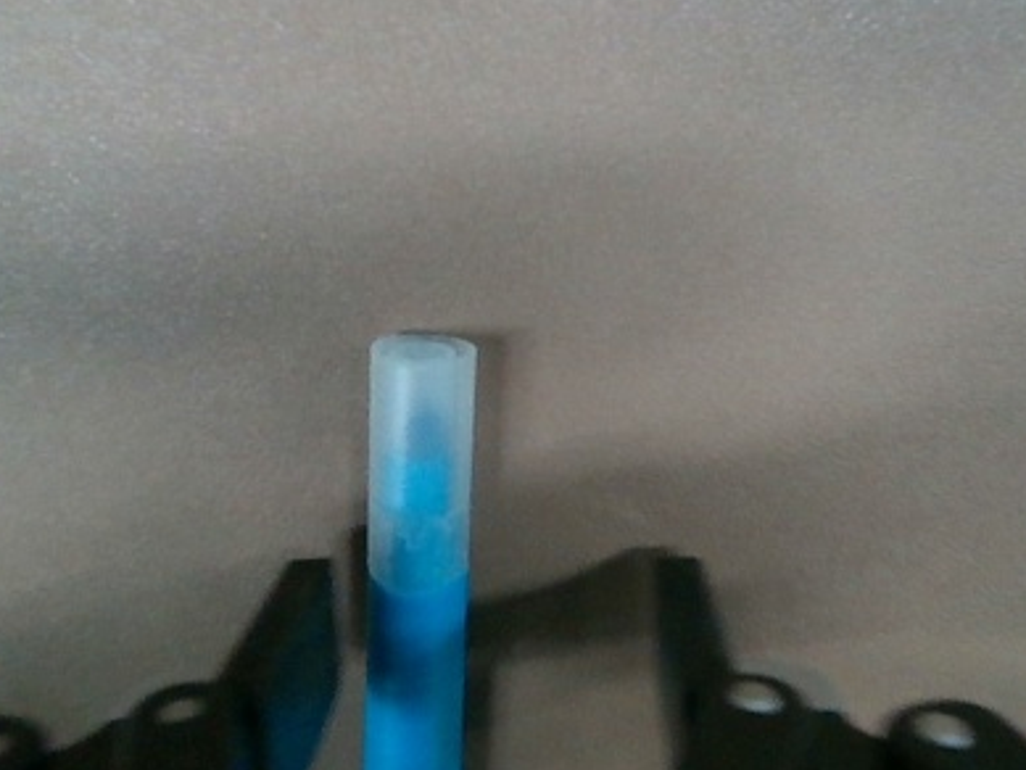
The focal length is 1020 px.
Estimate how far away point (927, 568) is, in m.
0.157
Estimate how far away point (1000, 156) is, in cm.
14.5
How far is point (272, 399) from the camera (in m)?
0.156
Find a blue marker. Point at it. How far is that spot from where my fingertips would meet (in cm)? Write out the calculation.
Where the fingertips would meet: at (493, 607), depth ~ 16.4 cm
Blue marker: at (418, 615), depth ~ 14.7 cm
Ahead = object depth - fingertip depth = 14.7 - 16.4 = -1.7 cm
Right of the fingertips ~ -1.0 cm
Down from the fingertips ~ -0.5 cm
Total distance = sqrt(ahead**2 + right**2 + down**2) = sqrt((-1.7)**2 + (-1.0)**2 + (-0.5)**2) = 2.0 cm
